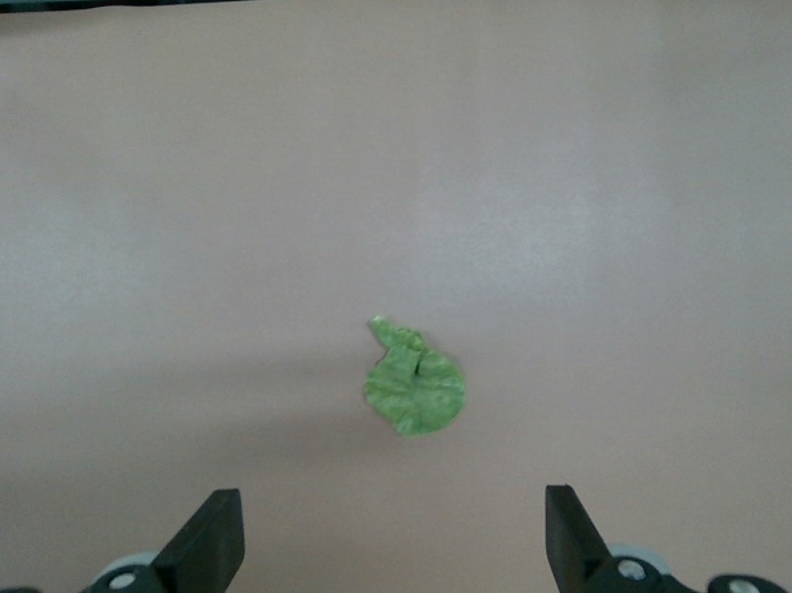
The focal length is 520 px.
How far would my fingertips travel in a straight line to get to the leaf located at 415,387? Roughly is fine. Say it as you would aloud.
Forty-three centimetres.
